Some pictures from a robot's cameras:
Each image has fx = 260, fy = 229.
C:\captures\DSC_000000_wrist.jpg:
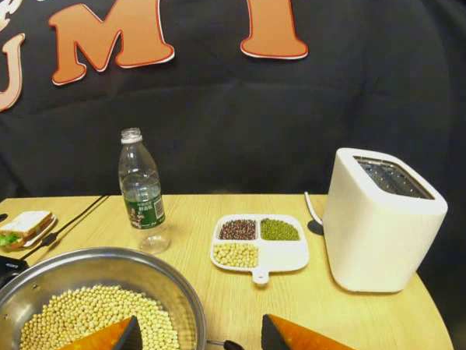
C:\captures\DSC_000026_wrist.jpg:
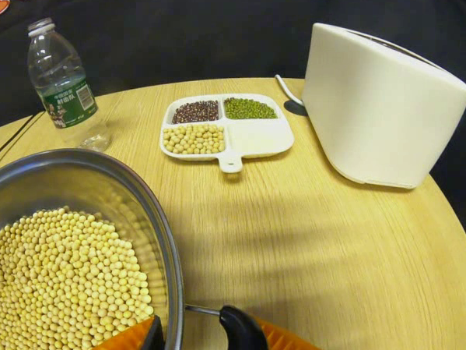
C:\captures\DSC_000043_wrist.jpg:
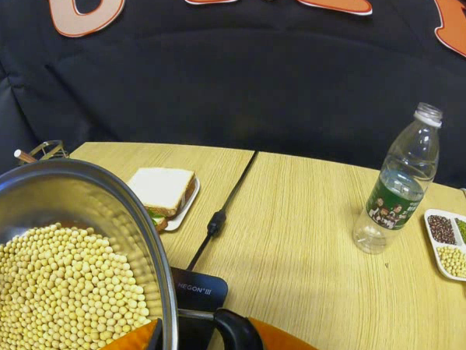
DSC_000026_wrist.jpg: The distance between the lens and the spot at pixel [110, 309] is 0.13 meters.
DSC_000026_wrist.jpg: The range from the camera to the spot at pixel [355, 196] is 0.23 meters.
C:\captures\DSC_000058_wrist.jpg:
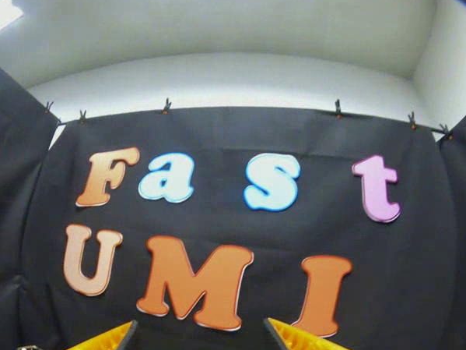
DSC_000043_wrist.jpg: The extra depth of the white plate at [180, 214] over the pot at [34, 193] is 0.19 meters.
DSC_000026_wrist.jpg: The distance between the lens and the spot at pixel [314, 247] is 0.19 meters.
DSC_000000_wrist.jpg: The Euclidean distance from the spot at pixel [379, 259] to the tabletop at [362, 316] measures 0.09 meters.
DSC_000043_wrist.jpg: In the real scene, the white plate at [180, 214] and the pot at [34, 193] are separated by 0.22 meters, point to point.
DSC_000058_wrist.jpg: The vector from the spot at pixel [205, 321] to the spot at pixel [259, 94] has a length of 1.88 meters.
